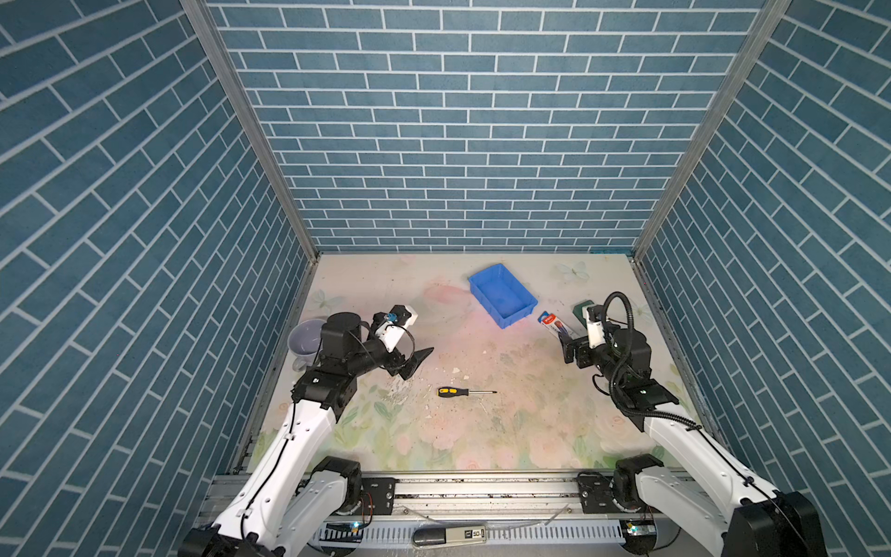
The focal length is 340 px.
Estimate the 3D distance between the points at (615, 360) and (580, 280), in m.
0.541
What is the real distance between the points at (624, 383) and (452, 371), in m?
0.455
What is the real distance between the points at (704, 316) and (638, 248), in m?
0.370
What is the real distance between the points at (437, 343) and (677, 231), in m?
0.818
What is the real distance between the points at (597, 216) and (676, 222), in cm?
23.2
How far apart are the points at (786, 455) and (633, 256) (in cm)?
71.4
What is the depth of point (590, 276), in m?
1.175
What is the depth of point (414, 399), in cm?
90.1
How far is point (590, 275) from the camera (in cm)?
118.4
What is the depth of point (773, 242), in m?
0.729
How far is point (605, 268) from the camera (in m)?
1.218
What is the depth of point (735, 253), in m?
0.831
